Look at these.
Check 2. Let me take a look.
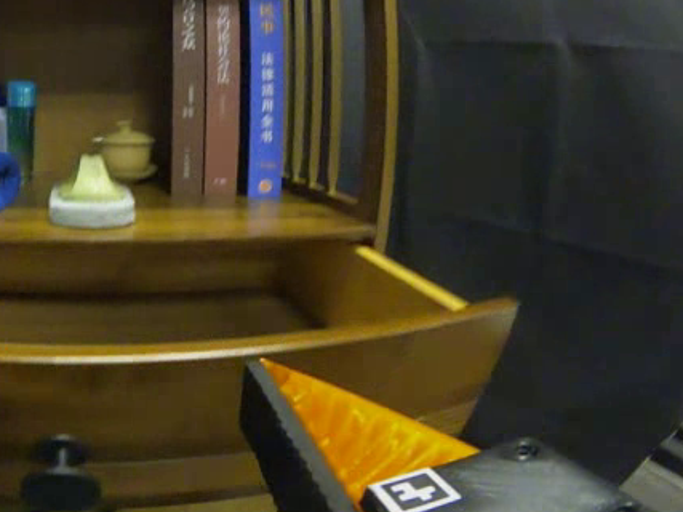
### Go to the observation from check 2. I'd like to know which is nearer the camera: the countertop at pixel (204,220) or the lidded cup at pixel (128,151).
The countertop.

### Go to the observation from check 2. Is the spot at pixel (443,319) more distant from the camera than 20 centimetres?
Yes.

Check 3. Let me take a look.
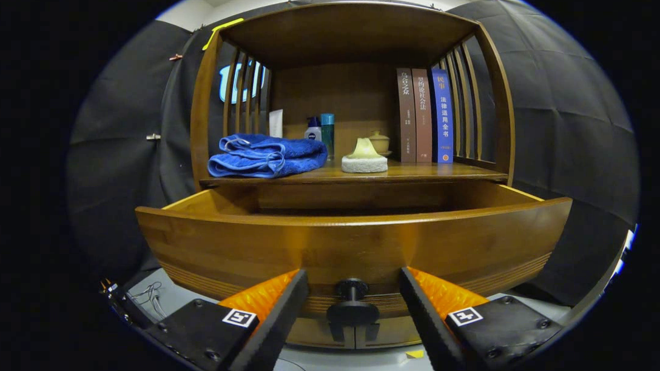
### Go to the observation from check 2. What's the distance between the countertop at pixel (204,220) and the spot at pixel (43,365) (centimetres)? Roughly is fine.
Roughly 30 centimetres.

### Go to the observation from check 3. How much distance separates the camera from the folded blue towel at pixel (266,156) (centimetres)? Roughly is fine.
Roughly 29 centimetres.

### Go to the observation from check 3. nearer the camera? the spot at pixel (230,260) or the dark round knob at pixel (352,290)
The dark round knob at pixel (352,290).

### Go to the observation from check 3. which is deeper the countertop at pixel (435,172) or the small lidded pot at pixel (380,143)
The small lidded pot.

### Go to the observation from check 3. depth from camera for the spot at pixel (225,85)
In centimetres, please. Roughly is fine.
Roughly 84 centimetres.

